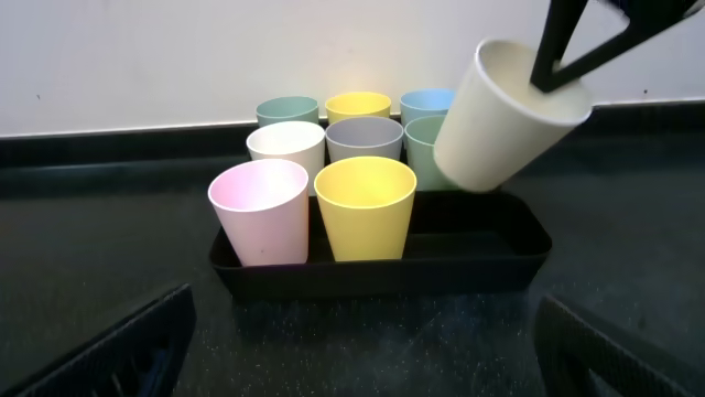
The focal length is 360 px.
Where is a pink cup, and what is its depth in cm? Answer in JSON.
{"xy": [262, 210], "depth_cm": 24.9}
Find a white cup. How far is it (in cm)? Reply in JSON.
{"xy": [501, 119], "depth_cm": 20.4}
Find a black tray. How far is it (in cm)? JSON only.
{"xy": [484, 261], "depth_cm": 26.2}
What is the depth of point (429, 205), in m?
0.329
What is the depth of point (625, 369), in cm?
6.0
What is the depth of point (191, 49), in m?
0.468
